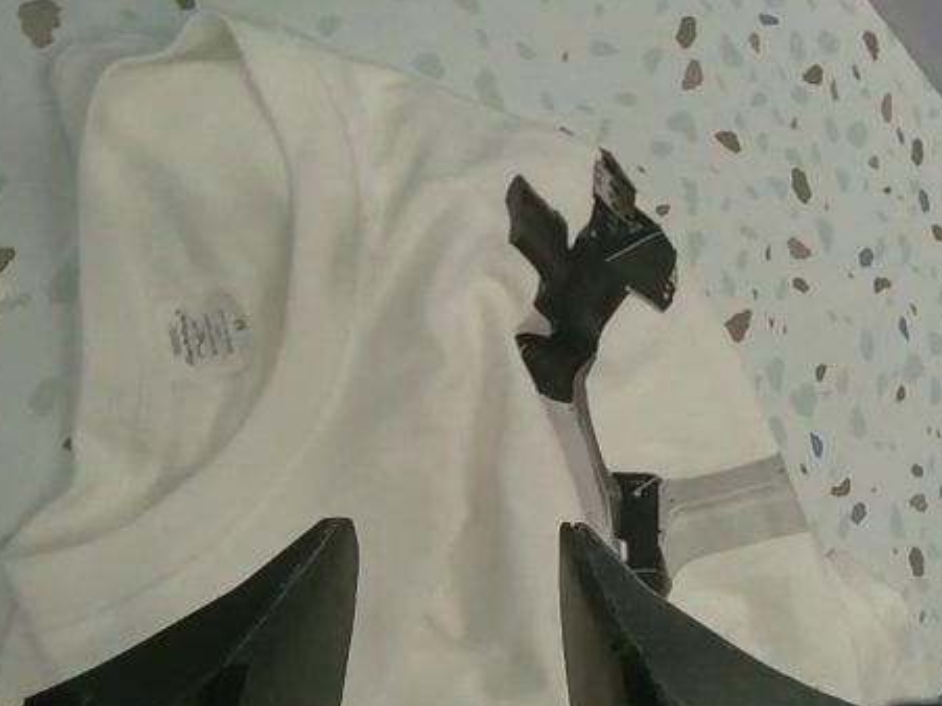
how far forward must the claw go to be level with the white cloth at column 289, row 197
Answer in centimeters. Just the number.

17

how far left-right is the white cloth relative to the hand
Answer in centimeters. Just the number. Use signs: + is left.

+7

